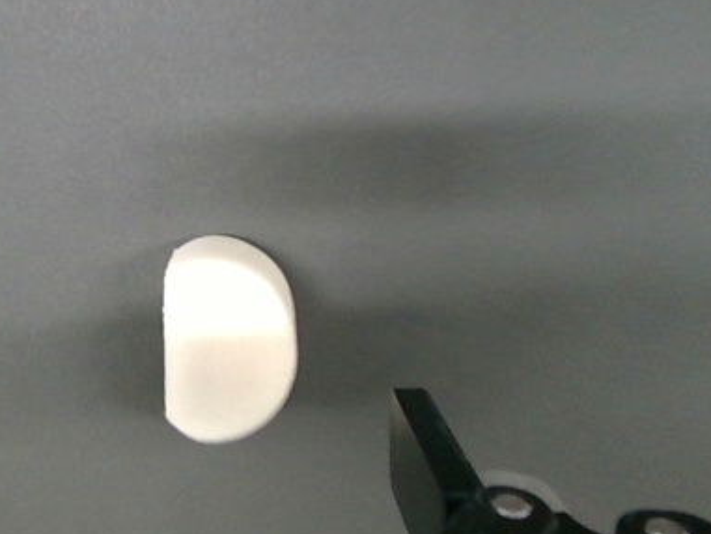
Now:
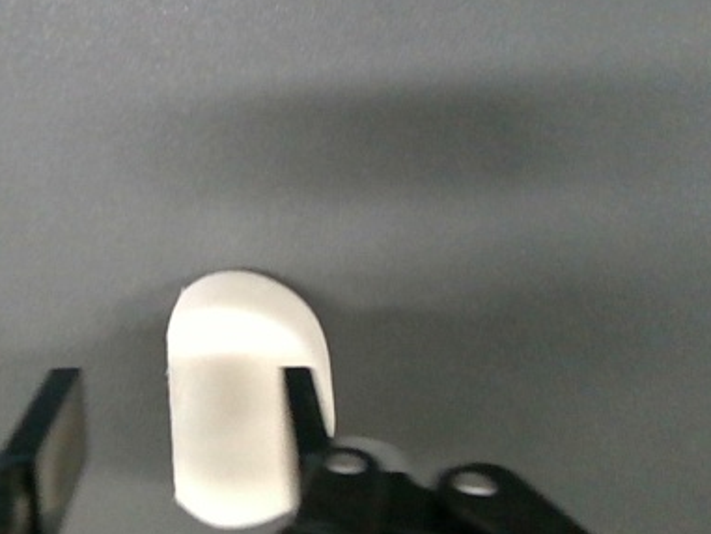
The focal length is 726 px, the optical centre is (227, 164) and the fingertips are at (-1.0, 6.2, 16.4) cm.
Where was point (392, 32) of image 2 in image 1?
[353, 44]
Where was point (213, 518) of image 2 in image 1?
[203, 435]
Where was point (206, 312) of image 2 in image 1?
[198, 262]
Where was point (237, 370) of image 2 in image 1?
[221, 311]
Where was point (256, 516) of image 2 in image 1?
[241, 430]
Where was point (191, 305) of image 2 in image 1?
[184, 258]
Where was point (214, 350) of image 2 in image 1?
[206, 299]
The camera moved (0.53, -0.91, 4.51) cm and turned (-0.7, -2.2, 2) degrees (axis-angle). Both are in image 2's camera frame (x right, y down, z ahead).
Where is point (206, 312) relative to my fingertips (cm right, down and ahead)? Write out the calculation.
Match in image 1: (198, 262)
Lens distortion: small
Corrected for the turn = (198, 262) rotated by (0.7, 2.2, -2) degrees = (229, 253)
Parallax in y = 253 - 312 = -59 px
Pixels from centre = 253 - 164 = 89 px
Depth = (focal length * move down - pixels from centre * move ahead) / parallax = (726 * (-0.91) - 89 * 4.51) / (-59) = (-660.66 - 401.39) / (-59) = -1062.05 / (-59) = 18.0 cm
Right of the camera = (x - centre x) * depth / focal length = (206 - 227) * 18.0 / 726 = -0.5 cm
Down from the camera = (y - centre y) * depth / focal length = (312 - 164) * 18.0 / 726 = 3.7 cm
Offset = (right, down, depth) - fingertips = (-0.5, 3.7, 18.0) - (-1.0, 6.2, 16.4) = (0.5, -2.5, 1.6) cm
Is that point where the fingertips would close? no
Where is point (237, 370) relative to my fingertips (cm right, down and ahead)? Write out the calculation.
Match in image 1: (221, 311)
Lens distortion: small
Corrected for the turn = (221, 311) rotated by (0.7, 2.2, -2) degrees = (254, 302)
Parallax in y = 302 - 370 = -68 px
Pixels from centre = 302 - 164 = 138 px
Depth = (focal length * move down - pixels from centre * move ahead) / parallax = (726 * (-0.91) - 138 * 4.51) / (-68) = (-660.66 - 622.38) / (-68) = -1283.04 / (-68) = 18.9 cm
Right of the camera = (x - centre x) * depth / focal length = (237 - 227) * 18.9 / 726 = 0.3 cm
Down from the camera = (y - centre y) * depth / focal length = (370 - 164) * 18.9 / 726 = 5.4 cm
Offset = (right, down, depth) - fingertips = (0.3, 5.4, 18.9) - (-1.0, 6.2, 16.4) = (1.3, -0.8, 2.5) cm
Is that point where the fingertips would close? no
